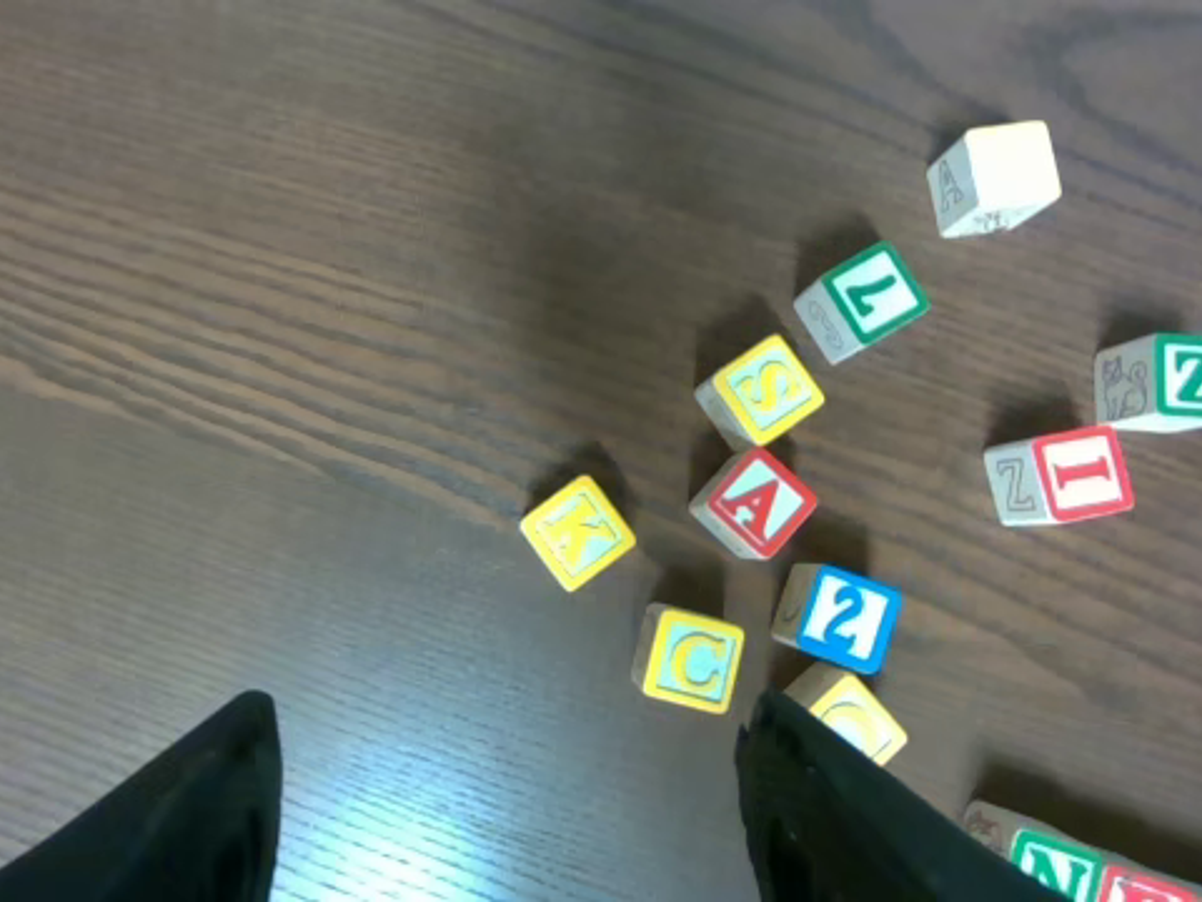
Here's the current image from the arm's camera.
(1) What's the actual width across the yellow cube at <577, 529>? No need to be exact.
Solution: 3 cm
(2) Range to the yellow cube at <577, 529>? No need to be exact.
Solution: 28 cm
